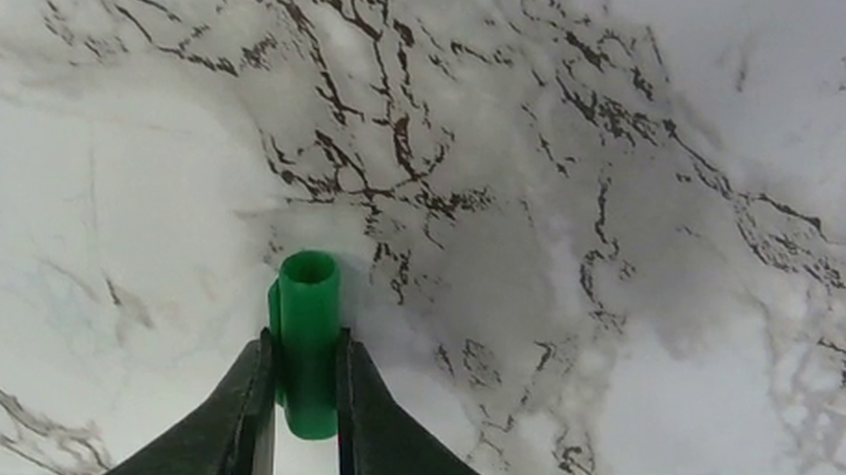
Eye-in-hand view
For a two-finger grasp, how wide is the green cap at (307, 309)? Report lengths in centimeters.
1.2 cm
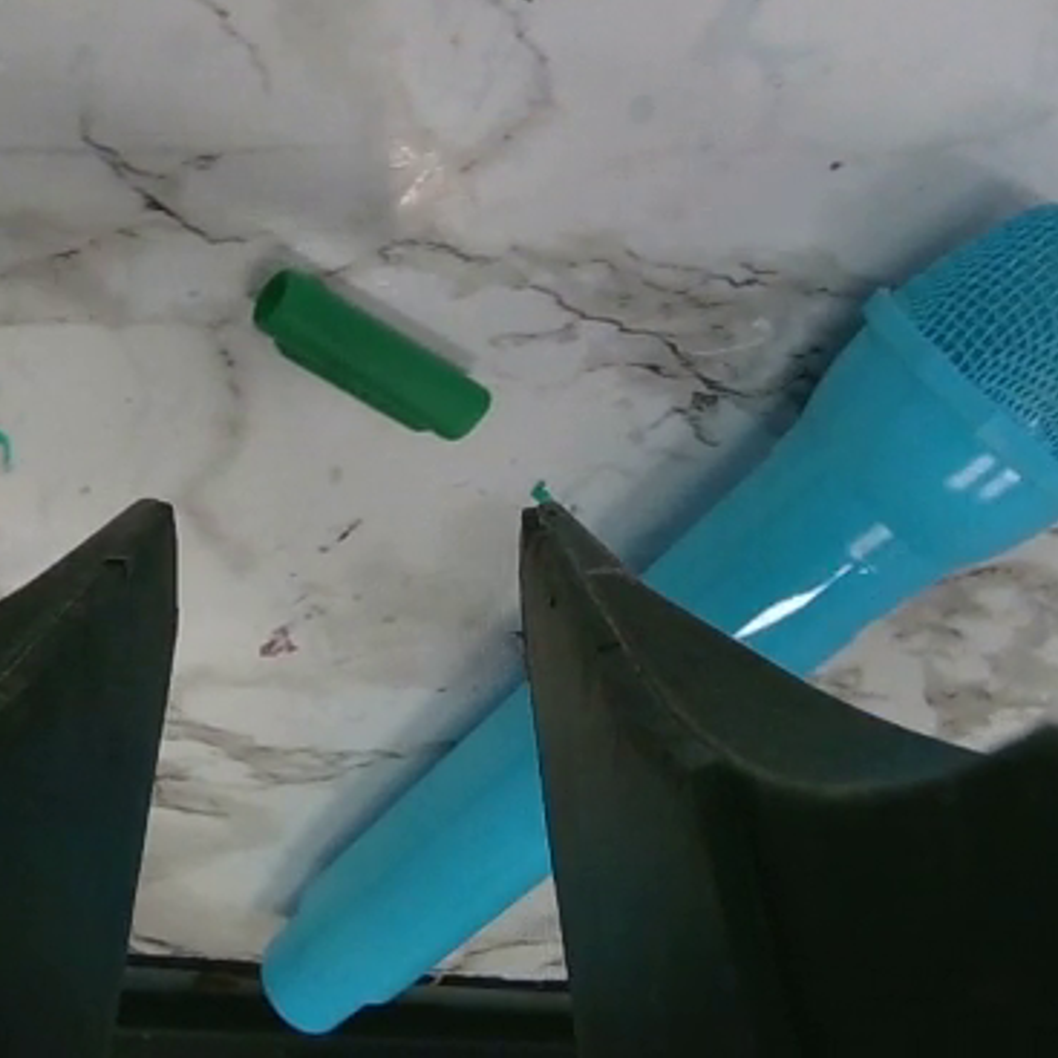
For a two-finger grasp, how wide is the small green cap at (370, 353)? Report lengths in centimeters.
1.3 cm
